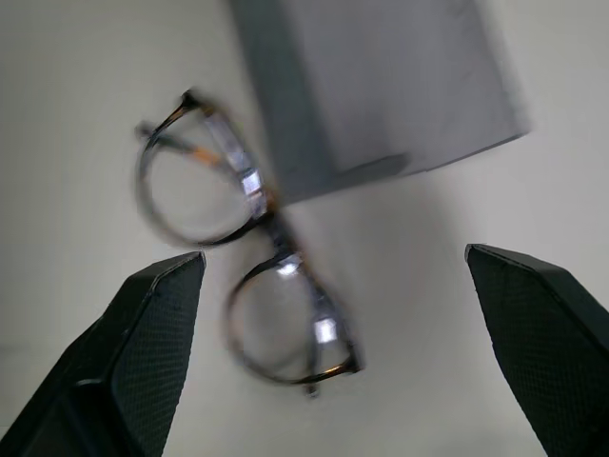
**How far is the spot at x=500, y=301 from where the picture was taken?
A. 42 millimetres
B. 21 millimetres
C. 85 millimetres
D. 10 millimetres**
C

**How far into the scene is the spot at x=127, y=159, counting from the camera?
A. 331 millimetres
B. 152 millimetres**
B

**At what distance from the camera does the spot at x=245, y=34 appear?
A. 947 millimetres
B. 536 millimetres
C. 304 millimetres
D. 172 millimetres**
D

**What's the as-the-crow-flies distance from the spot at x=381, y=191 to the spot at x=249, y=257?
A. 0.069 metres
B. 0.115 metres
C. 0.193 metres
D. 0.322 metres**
A

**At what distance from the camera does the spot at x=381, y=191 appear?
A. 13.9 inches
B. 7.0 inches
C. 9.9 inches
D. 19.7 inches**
B

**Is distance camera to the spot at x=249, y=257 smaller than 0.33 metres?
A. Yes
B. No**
A

